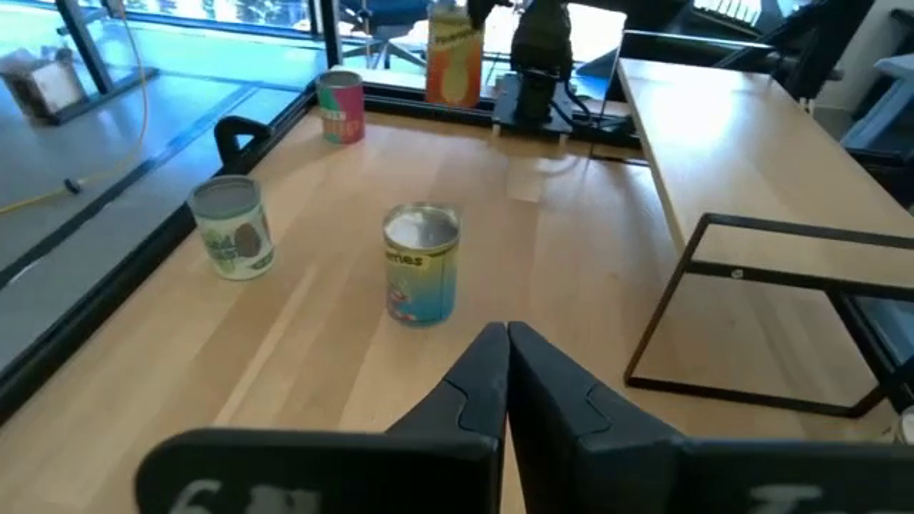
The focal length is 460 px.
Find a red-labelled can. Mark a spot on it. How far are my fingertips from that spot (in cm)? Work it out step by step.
Where the fingertips would meet: pixel (504, 343), depth ≈ 11.0 cm
Red-labelled can: pixel (340, 94), depth ≈ 64.2 cm
Forward = object depth - fingertip depth = 64.2 - 11.0 = 53.2 cm
Right of the fingertips ≈ -17.8 cm
Down from the fingertips ≈ -25.2 cm
Distance = sqrt(forward^2 + right^2 + down^2) = sqrt(53.2^2 + (-17.8)^2 + (-25.2)^2) = 61.5 cm
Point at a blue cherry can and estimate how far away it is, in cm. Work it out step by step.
Position in the image: (420, 223)
Edge pixels: (422, 203), (422, 324)
Size in pixels = 324 - 203 = 121 px
True size ≈ 11.3 cm
Depth = focal length * true size / size in pixels = 460 * 11.3 / 121 = 43.0 cm
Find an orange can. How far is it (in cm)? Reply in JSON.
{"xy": [454, 42], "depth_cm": 64.1}
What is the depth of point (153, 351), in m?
0.40
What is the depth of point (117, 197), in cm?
200.3
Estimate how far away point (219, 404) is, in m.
0.37
